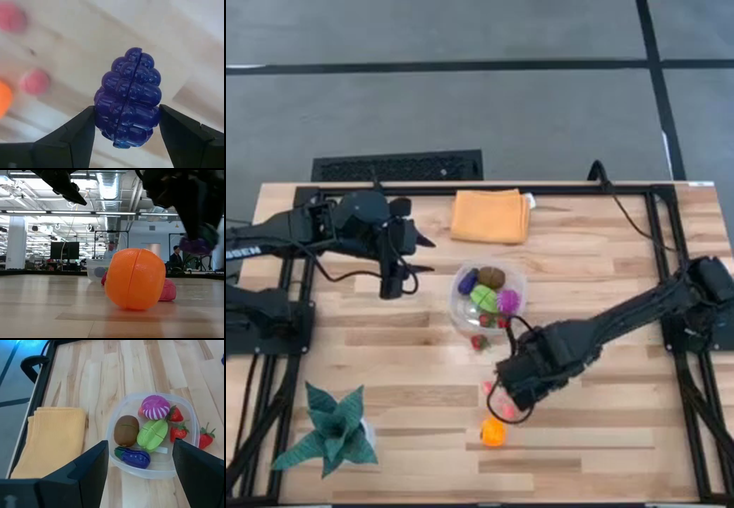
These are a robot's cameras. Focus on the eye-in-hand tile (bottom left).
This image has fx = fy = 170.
Find: distance between gripper tips and the loose strawberry at column 205, row 438.
[A] 143 millimetres [B] 241 millimetres
[B] 241 millimetres
